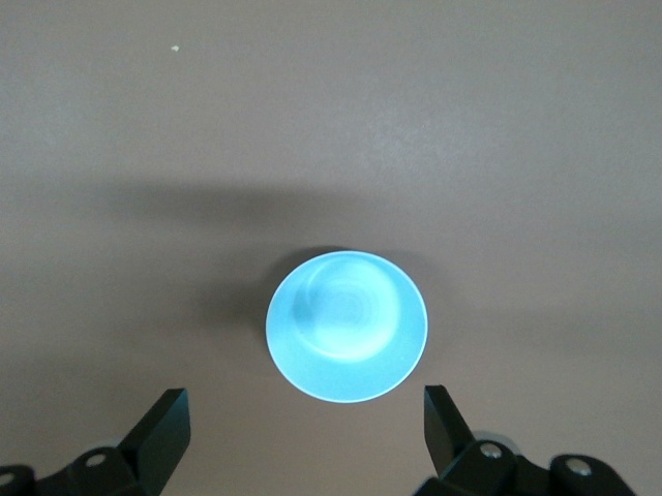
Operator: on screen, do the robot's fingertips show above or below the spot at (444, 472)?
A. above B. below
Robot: A
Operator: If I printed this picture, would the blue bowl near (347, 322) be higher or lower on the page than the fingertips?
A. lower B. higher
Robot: B
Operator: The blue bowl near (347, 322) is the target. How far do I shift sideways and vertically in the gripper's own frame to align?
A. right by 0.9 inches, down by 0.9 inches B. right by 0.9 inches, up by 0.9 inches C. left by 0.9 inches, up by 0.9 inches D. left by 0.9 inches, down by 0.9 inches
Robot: A
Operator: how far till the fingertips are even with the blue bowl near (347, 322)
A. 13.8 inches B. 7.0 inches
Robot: B
